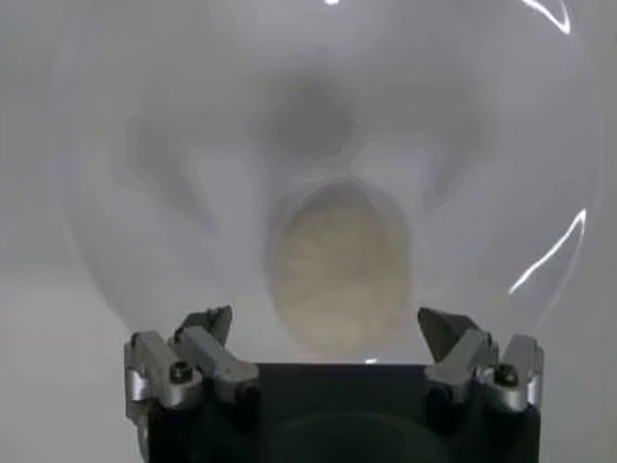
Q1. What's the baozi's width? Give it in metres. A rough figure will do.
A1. Something like 0.08 metres.

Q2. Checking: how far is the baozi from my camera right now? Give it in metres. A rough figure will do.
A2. Estimated at 0.29 metres.

